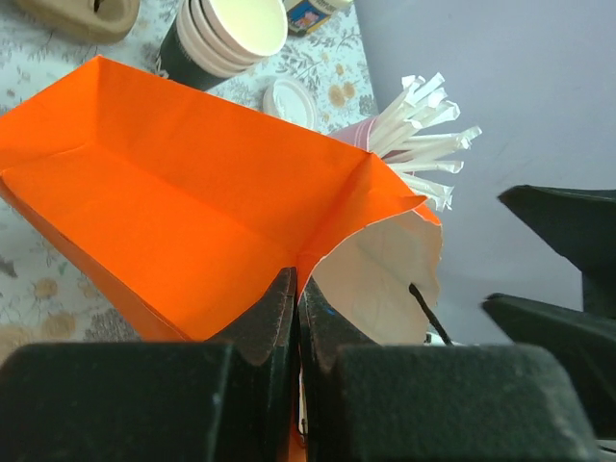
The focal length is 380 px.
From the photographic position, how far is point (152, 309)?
0.586ft

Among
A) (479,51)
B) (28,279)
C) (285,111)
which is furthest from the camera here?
(479,51)

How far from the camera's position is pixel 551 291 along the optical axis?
0.626 metres

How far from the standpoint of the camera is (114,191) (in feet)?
0.781

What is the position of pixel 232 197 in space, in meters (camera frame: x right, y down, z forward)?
(-0.040, -0.022, 0.222)

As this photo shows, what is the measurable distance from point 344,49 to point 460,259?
0.450m

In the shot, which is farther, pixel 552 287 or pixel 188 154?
pixel 552 287

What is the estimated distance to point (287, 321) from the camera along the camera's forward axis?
3.59 inches

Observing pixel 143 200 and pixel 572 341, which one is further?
pixel 143 200

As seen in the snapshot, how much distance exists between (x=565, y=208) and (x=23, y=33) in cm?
47.6

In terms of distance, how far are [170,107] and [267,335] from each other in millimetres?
192

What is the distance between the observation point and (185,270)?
0.643 ft

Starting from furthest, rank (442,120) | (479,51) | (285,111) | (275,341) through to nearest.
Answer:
(479,51)
(285,111)
(442,120)
(275,341)

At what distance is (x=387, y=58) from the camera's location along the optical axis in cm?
73.5

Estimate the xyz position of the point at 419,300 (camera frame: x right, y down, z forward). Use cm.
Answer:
(5.8, 3.2, 18.4)

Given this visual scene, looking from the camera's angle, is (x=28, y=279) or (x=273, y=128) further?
(x=28, y=279)

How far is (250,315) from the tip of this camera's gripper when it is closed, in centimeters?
5.5

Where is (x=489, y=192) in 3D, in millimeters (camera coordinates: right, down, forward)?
(333, -75, 661)

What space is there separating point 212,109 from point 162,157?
0.050 m

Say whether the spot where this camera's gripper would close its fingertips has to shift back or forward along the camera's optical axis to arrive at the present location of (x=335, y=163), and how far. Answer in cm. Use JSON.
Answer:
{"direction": "forward", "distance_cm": 3.0}

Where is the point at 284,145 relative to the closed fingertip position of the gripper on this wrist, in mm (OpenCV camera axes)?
(-7, -64, 47)

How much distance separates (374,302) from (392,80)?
0.661 metres

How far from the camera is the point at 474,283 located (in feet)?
2.361

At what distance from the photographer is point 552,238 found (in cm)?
22.7

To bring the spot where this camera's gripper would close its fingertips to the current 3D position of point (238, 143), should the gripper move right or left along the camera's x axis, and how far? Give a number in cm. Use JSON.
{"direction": "left", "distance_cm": 3.4}

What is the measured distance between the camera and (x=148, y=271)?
195 mm

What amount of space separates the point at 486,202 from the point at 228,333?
0.684m
